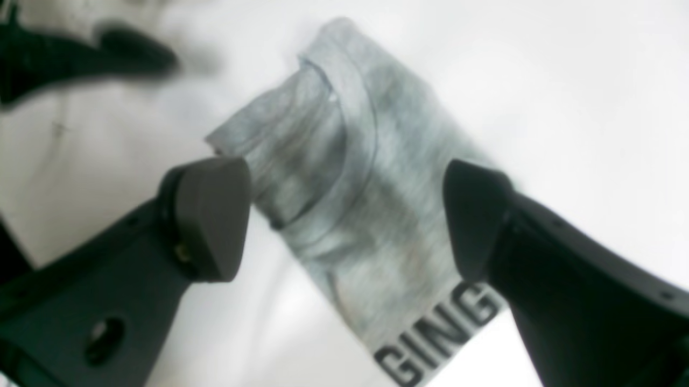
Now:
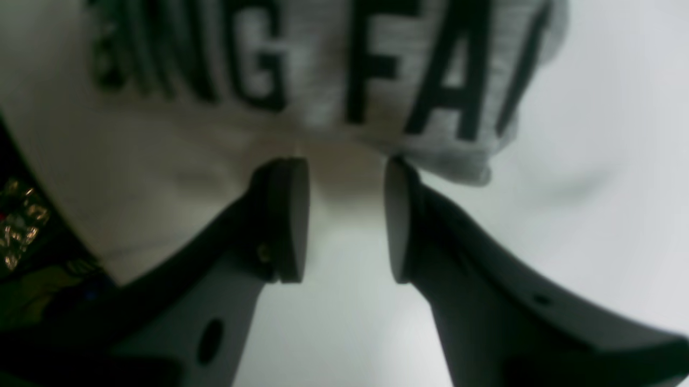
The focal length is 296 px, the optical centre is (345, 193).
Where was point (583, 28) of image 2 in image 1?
[297, 102]
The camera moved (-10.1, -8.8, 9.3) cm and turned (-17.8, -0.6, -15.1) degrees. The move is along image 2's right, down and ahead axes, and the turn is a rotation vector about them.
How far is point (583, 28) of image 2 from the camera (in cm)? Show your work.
In image 1: (297, 102)
Lens distortion: small
Without the rotation = (297, 102) rotated by (17.8, 0.6, 15.1) degrees = (335, -24)
Disparity in x = 335 - 583 = -248 px
Pixels from centre = 335 - 345 = -10 px
Depth = (focal length * move right - pixels from centre * move ahead) / disparity = (296 * (-10.1) - (-10) * 9.3) / (-248) = (-2989.6 - (-93)) / (-248) = -2896.6 / (-248) = 11.7 cm
